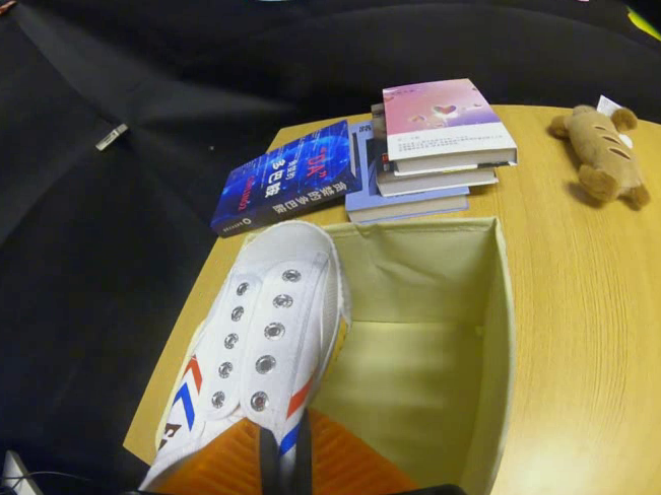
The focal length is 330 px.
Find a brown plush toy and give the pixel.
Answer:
(601,156)

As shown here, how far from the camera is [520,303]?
1.022 ft

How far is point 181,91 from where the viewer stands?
2.445 ft

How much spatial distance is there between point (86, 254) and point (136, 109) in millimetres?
486

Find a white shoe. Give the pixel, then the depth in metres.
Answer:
(260, 339), 0.139 metres

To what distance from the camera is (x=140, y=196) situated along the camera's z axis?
828 millimetres

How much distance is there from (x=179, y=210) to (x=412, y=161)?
2.573 ft

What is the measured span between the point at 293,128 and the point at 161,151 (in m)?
0.408

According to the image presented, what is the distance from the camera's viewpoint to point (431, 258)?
0.786 feet

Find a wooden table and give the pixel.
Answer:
(605, 330)

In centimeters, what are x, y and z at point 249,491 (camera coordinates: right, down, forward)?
(-2.1, 7.8, 6.7)

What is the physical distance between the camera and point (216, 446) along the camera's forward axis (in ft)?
0.300

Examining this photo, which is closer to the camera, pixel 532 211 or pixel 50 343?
pixel 532 211

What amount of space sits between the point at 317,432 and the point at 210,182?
3.209ft

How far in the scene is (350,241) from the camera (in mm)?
247

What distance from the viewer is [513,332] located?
14.4 centimetres

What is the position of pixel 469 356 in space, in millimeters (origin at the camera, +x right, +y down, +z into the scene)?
(139, 116, 289)

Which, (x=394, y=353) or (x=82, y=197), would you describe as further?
(x=82, y=197)

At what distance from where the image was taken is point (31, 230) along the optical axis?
0.548m

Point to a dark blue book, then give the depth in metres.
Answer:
[285,177], 0.514 metres

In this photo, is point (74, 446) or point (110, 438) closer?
point (74, 446)

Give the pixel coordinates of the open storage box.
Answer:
(493,339)
